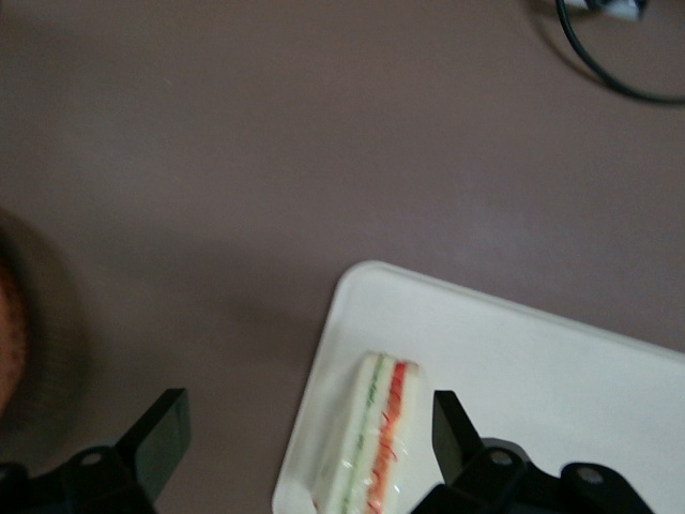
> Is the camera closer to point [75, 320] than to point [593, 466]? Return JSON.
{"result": false}
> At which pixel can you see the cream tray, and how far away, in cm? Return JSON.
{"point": [535, 354], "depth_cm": 37.3}
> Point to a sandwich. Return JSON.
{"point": [380, 439]}
